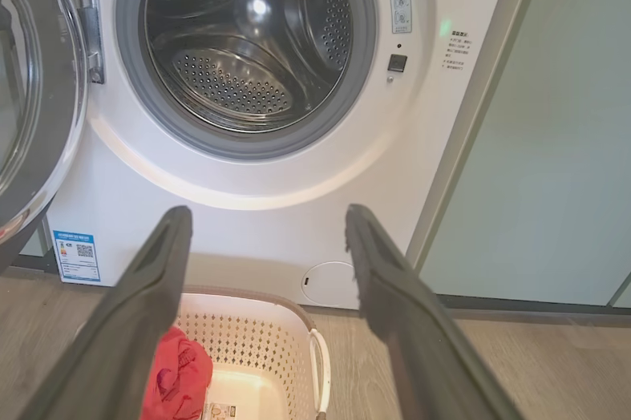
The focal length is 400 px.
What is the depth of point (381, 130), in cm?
57.0
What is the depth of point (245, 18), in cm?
50.4
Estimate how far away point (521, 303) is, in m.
0.748
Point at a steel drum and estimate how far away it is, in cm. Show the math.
Location: (250, 30)
Edge pixels: (147, 25), (350, 25)
Size in pixels = 350 - 147 = 203 px
Actual size ≈ 26.0 cm
Distance from the camera = focal length · actual size / size in pixels = 400 · 26.0 / 203 = 51.2 cm
